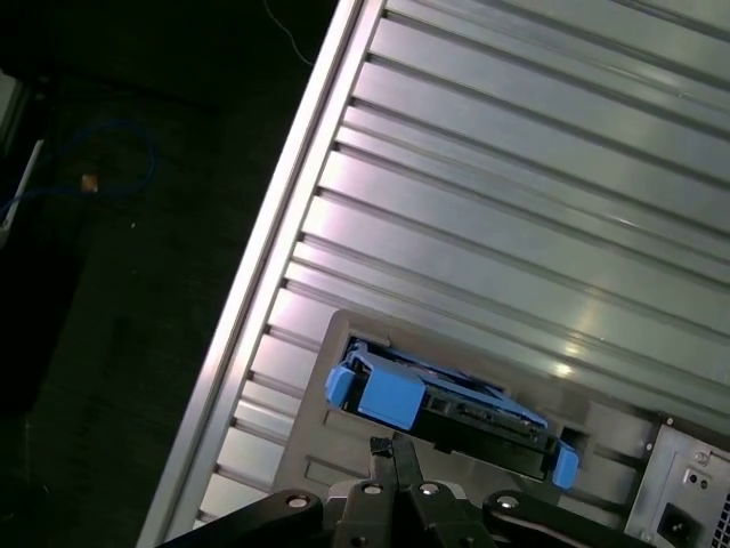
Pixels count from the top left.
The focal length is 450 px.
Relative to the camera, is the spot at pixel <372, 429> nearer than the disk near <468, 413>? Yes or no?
no
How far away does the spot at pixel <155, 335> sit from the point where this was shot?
The spot at pixel <155, 335> sits 117.4 cm from the camera.
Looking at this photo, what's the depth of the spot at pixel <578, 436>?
The estimated depth of the spot at pixel <578, 436> from the camera is 32.1 cm.
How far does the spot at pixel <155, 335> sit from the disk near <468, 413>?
The straight-line distance between the disk near <468, 413> and the spot at pixel <155, 335> is 113.7 cm.
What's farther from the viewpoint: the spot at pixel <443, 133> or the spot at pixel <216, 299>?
Of the two, the spot at pixel <443, 133> and the spot at pixel <216, 299>, the farther is the spot at pixel <216, 299>.
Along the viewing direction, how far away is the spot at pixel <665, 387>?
The camera's distance to the spot at pixel <665, 387> comes out to 36.3 cm.
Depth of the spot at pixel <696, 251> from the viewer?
The depth at the spot at pixel <696, 251> is 36.6 cm.
